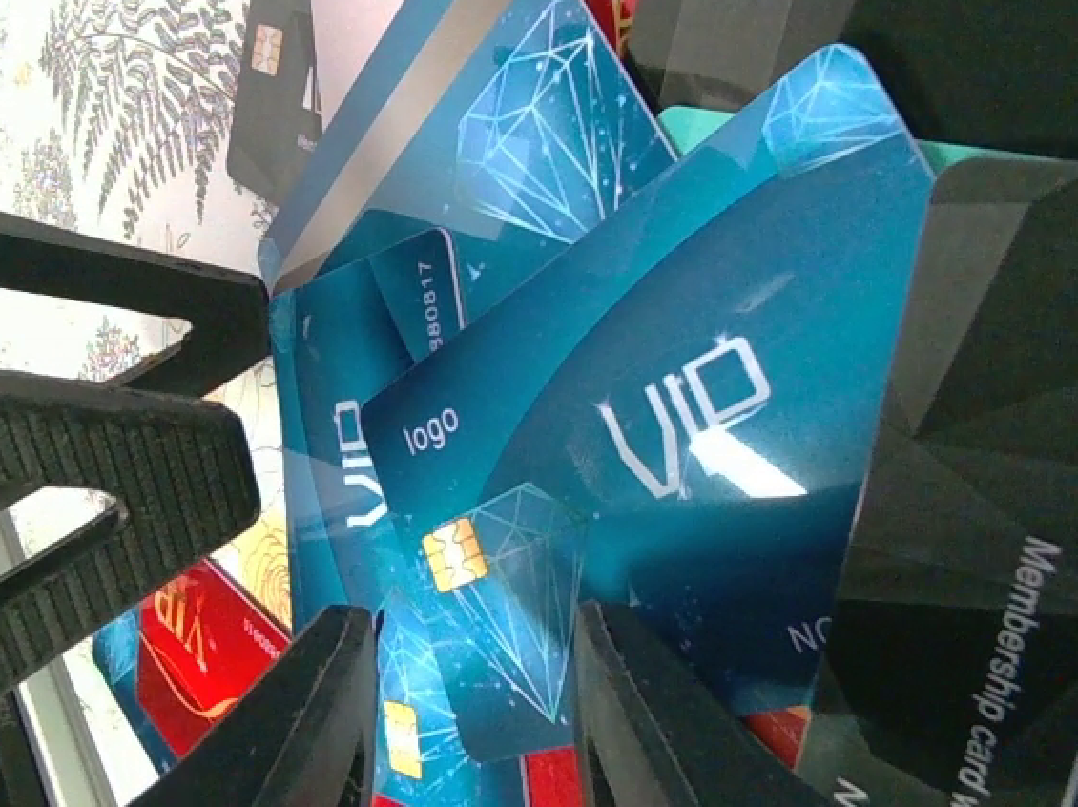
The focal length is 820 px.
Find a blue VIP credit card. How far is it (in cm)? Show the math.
Position in the image: (621, 443)
Edges: (554, 262), (828, 612)
Size in the image = sqrt((828 - 554)^2 + (612 - 262)^2) = 444 px
True size: about 4.8 cm
Distance from the camera = focal length * true size / size in the image = 820 * 4.8 / 444 = 8.9 cm
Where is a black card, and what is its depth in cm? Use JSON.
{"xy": [1048, 668], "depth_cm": 6.4}
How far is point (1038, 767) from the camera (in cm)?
6.4
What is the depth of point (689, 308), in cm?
8.5
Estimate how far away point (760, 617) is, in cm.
8.0
